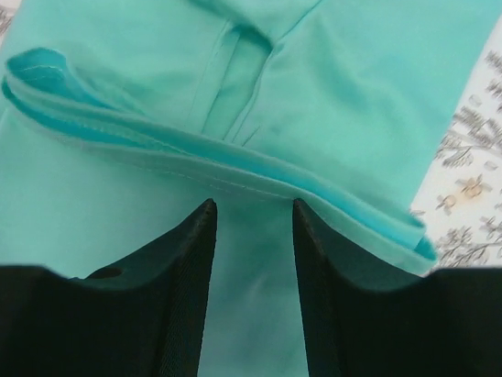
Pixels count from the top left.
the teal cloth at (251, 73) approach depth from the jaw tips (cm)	7.5
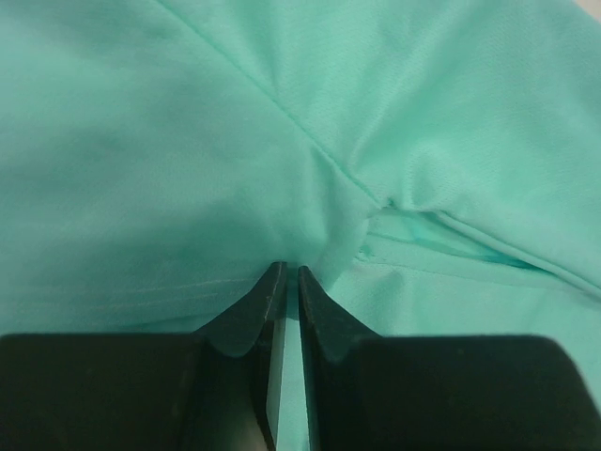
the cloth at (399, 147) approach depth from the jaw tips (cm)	4.1
